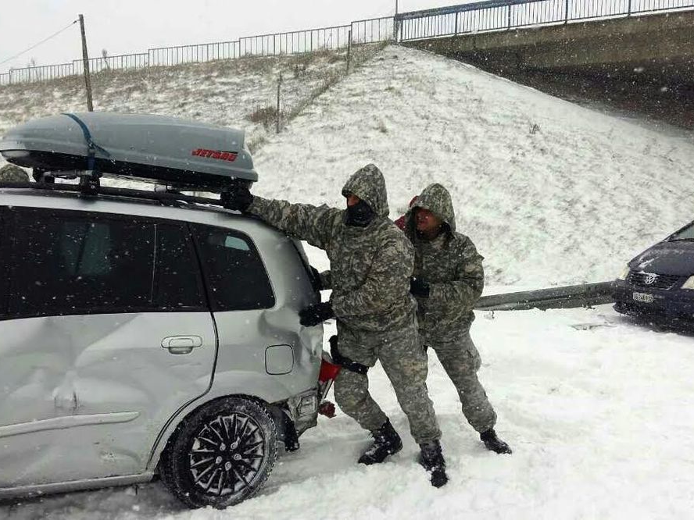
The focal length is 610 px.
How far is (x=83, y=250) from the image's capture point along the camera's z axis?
3.04m

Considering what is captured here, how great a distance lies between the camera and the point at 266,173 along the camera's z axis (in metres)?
16.9

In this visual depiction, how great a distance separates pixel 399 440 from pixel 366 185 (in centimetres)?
172

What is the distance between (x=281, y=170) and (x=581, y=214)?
25.6 ft

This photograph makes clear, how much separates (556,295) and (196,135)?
252 inches

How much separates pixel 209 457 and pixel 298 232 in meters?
1.37

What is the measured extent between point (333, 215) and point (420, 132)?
45.5 feet

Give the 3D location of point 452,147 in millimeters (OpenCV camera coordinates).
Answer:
(2807, -2977, 16354)

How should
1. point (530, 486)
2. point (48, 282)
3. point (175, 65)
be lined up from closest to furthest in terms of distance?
1. point (48, 282)
2. point (530, 486)
3. point (175, 65)

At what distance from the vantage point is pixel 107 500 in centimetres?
331

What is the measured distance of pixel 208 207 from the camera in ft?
11.6

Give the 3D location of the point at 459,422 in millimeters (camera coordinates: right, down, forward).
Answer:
(835, 1215, 4596)

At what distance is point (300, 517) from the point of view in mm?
3194

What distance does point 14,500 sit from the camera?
3177 mm

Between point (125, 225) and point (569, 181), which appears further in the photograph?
point (569, 181)

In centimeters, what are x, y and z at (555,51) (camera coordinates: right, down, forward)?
(631, -634, 1877)

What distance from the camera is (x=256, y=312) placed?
3362 millimetres

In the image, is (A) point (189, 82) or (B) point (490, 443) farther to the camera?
(A) point (189, 82)

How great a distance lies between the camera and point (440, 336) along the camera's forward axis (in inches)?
162

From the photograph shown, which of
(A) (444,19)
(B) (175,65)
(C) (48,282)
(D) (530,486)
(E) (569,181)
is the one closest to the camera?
(C) (48,282)

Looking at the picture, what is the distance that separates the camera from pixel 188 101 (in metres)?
22.7

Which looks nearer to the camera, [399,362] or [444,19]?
[399,362]

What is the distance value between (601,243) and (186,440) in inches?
442
